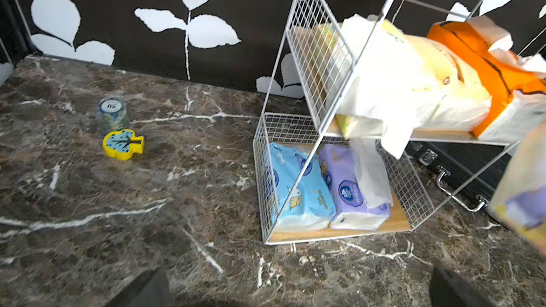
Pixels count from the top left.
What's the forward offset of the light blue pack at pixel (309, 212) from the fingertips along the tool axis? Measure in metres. 0.237 metres
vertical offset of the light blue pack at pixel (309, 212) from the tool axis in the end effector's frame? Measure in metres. 0.187 metres down
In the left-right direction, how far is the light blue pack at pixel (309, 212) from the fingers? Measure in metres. 0.008 metres to the right
